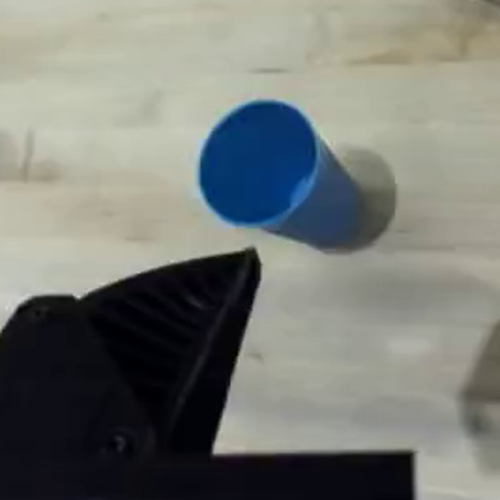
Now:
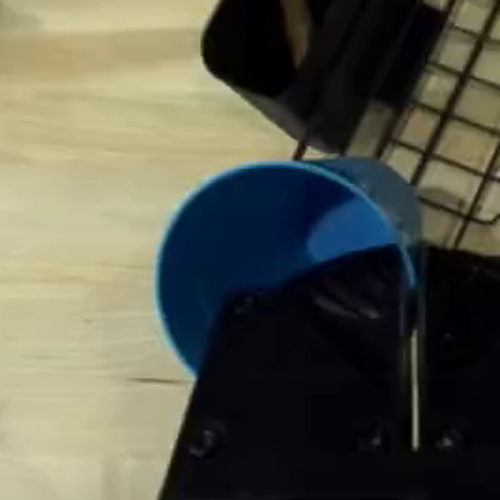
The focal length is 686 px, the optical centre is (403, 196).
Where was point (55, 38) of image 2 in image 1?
out of view
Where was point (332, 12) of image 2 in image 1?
out of view
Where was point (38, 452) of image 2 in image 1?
[183, 121]
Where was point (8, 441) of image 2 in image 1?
[163, 115]
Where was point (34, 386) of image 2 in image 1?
[183, 77]
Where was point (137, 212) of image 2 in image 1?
out of view
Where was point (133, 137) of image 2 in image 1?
out of view
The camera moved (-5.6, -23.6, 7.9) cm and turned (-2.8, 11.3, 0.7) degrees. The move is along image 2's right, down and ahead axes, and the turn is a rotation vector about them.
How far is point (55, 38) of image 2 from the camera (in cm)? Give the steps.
Same point in image 1: out of view, so can't triangulate
Depth ≈ 47.3 cm
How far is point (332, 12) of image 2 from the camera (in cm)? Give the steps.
Same point in image 1: out of view, so can't triangulate
Depth ≈ 31.5 cm
